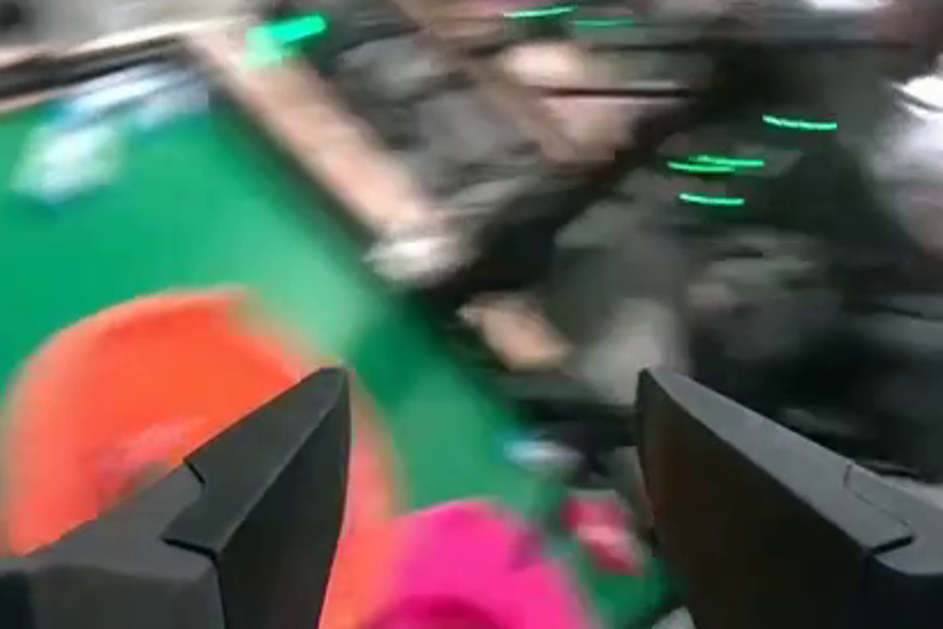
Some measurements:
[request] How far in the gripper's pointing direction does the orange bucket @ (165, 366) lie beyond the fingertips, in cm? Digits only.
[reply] 22.4
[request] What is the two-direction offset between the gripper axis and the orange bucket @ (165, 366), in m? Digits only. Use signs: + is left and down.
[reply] [+0.139, +0.106]
